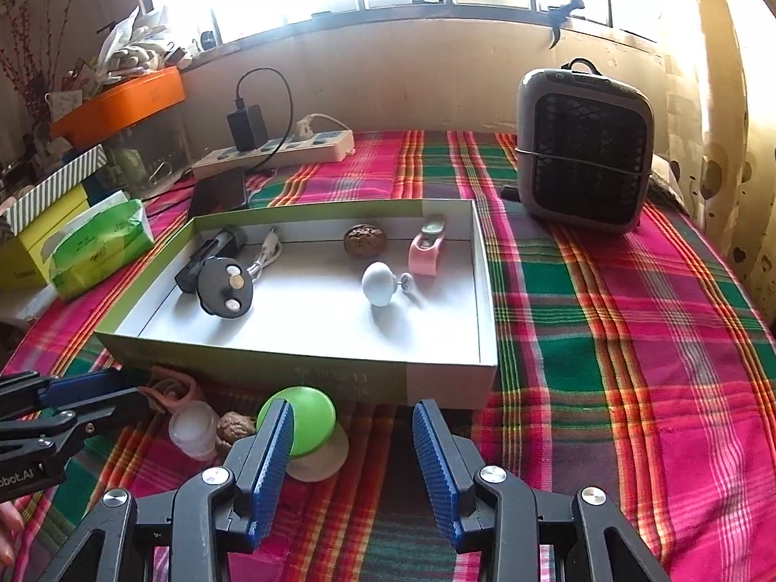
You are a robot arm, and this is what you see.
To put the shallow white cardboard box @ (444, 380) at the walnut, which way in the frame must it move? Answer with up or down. up
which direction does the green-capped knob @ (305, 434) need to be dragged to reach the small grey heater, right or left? right
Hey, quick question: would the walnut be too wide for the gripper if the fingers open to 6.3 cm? no
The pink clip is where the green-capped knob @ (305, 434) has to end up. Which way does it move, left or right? right
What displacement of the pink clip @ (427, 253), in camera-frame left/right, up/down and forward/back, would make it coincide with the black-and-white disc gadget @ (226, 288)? left 13.1 cm / down 2.1 cm / forward 1.0 cm
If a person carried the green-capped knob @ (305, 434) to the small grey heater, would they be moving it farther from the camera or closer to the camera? farther
